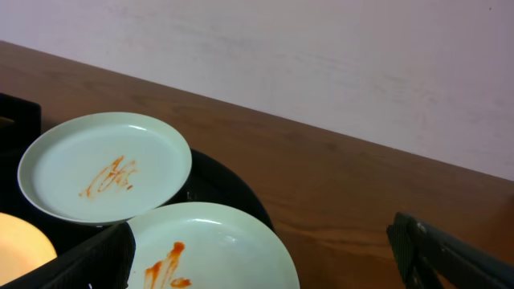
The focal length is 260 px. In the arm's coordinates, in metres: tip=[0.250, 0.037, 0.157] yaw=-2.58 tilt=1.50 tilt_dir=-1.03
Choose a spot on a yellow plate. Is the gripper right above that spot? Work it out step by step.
Yellow plate: pixel (27, 250)
Where the gripper would land: below the picture
Gap right in the picture: about -0.168 m
Gap up in the picture: about 0.084 m
Picture right, in the arm's axes = (cos(yaw), sin(yaw)) = (cos(-2.58), sin(-2.58)) = (-0.846, -0.533)
Picture up, in the arm's axes = (-sin(yaw), cos(yaw)) = (0.533, -0.846)
Move = gap right * picture right + gap up * picture up = -0.168 * (-0.846, -0.533) + 0.084 * (0.533, -0.846) = (0.187, 0.018) m
Target = tip + move = (0.250, 0.037) + (0.187, 0.018) = (0.437, 0.055) m
Distance to move = sqrt(0.187^2 + 0.018^2) = 0.188 m
Lined up (within 0.02 m)? 0.188 >= 0.02, so no
